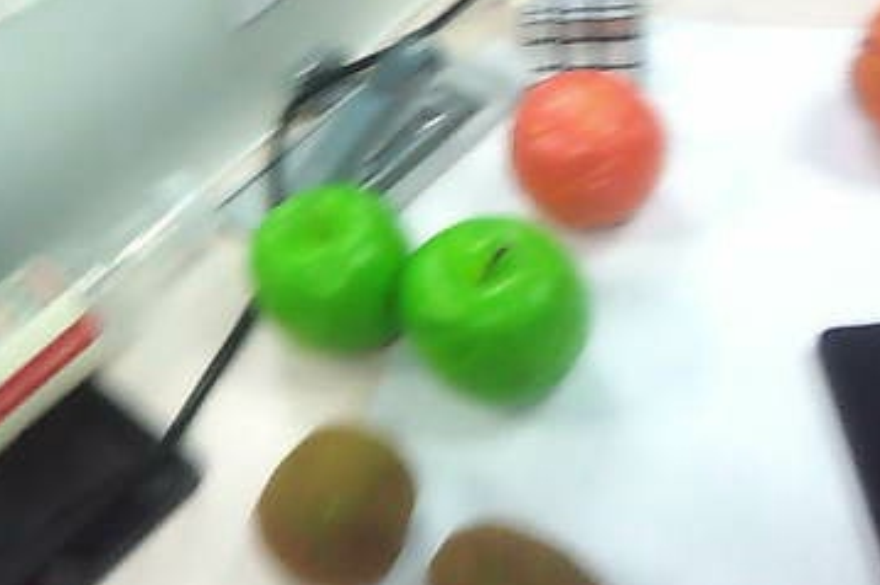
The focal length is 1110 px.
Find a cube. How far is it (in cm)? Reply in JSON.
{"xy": [576, 6], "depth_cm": 59.3}
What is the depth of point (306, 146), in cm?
60.9
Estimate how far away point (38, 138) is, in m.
0.556
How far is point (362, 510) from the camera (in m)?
0.430
